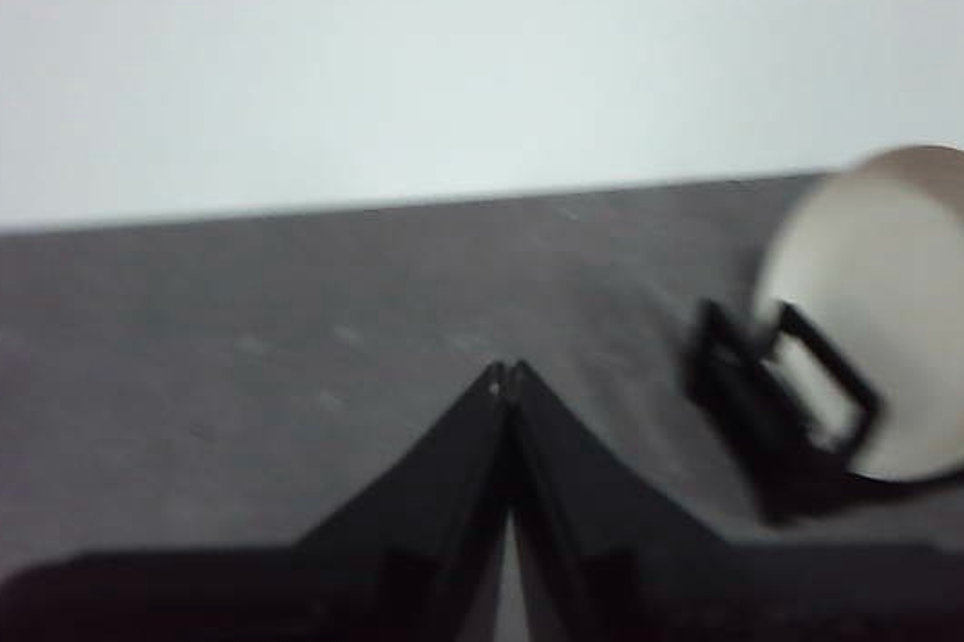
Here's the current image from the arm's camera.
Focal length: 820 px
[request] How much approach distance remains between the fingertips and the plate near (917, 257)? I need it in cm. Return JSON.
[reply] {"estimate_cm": 35.0}
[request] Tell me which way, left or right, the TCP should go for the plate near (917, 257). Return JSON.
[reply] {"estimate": "right"}
